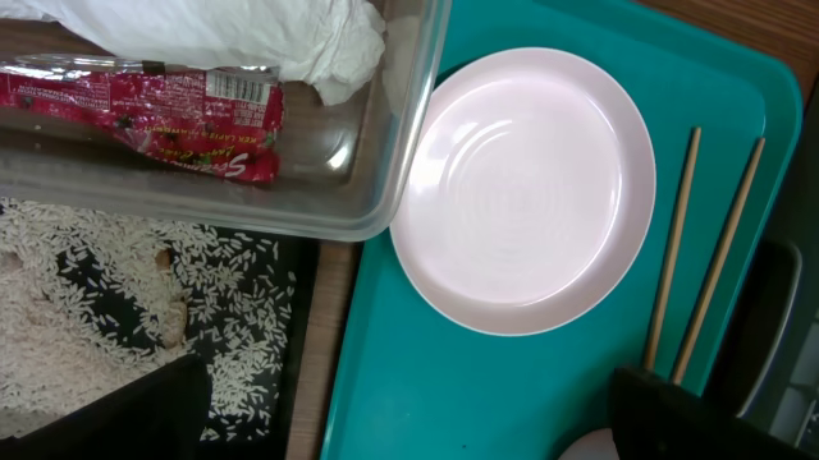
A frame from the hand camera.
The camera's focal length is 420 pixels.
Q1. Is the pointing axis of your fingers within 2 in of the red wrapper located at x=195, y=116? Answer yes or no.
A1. No

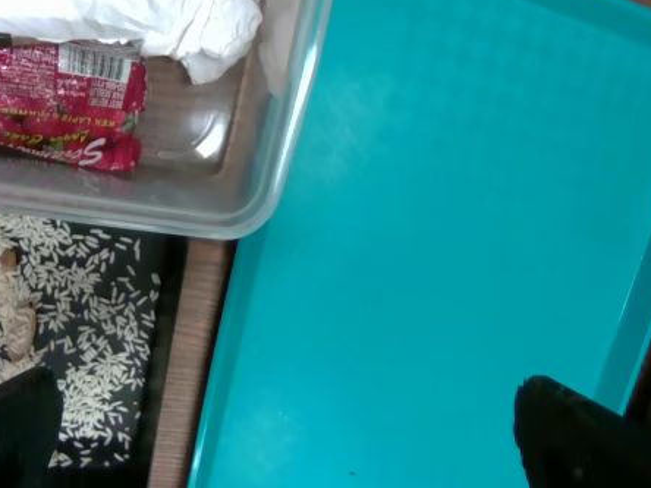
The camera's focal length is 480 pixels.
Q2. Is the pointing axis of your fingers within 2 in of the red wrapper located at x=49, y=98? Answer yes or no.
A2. No

